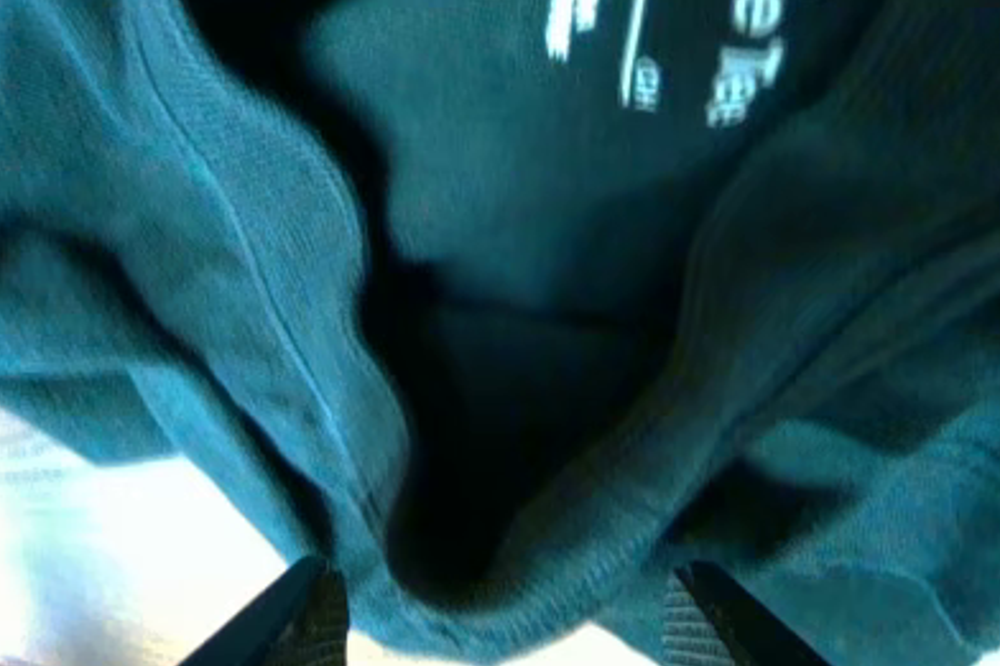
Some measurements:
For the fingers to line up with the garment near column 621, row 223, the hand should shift 2 cm right.
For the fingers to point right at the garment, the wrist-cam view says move up.
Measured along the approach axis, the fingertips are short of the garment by 5 cm.
